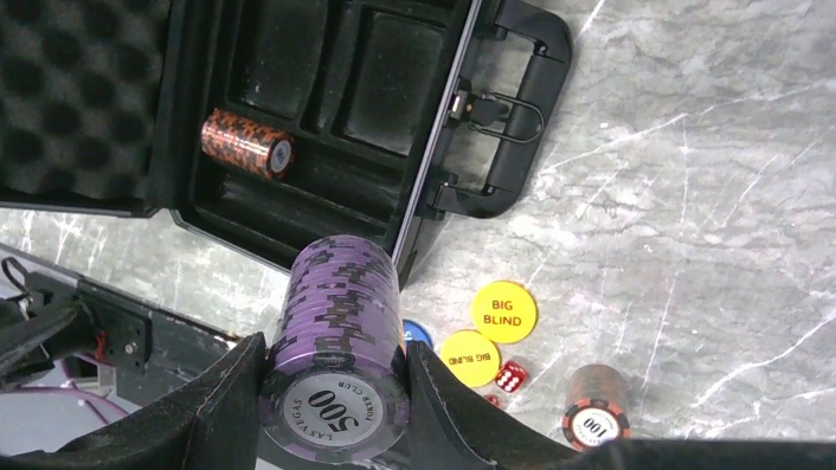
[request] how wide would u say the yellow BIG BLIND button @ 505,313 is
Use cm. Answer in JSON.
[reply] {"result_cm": 4.8}
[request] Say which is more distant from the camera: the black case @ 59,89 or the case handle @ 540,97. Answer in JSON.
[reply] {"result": "black case"}
